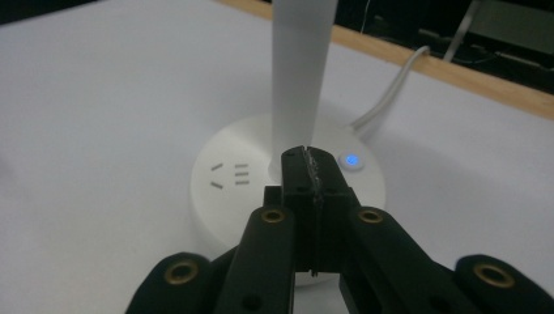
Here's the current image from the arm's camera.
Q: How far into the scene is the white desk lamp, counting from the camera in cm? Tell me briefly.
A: 16.5 cm, roughly.
